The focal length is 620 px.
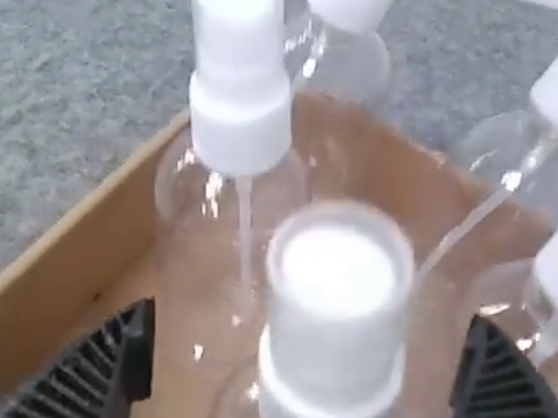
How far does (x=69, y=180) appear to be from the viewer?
308mm

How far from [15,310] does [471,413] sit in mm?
161

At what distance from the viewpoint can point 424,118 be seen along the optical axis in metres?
0.366

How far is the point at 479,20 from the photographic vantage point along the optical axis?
0.423 meters

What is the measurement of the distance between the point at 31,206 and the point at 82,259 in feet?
0.241

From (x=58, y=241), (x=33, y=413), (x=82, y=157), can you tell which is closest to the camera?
(x=33, y=413)

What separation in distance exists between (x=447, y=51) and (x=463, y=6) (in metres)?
0.051

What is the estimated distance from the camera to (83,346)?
107 millimetres

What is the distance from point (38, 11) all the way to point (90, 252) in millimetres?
224

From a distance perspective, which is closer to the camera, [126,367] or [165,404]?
[126,367]

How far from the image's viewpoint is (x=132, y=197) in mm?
250

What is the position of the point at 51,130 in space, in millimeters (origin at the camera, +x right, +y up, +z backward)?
(-122, 42, -328)

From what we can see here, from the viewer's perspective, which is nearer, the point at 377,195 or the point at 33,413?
the point at 33,413

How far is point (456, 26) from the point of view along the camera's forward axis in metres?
0.417

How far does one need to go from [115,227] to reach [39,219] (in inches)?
2.42

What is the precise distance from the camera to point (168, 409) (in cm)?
24.9

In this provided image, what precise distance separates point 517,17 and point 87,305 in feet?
1.109

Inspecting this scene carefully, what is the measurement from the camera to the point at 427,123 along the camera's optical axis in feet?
1.195

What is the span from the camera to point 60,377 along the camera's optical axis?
0.325ft

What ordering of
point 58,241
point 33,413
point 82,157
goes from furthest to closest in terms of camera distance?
point 82,157 > point 58,241 > point 33,413

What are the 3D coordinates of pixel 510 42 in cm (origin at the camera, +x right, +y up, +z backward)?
(14.5, 10.6, -40.8)

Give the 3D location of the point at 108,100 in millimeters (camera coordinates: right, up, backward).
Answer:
(-97, 62, -348)

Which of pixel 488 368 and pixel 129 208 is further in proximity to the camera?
pixel 129 208
